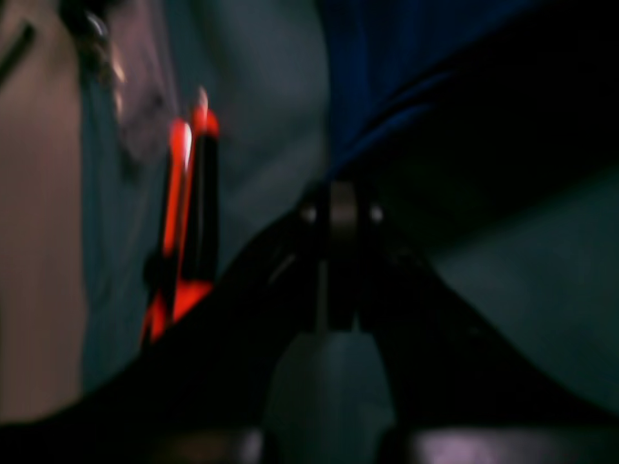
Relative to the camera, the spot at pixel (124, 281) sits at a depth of 234 millimeters.
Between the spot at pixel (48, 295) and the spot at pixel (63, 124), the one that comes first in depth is the spot at pixel (48, 295).
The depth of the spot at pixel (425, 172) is 134 millimeters.
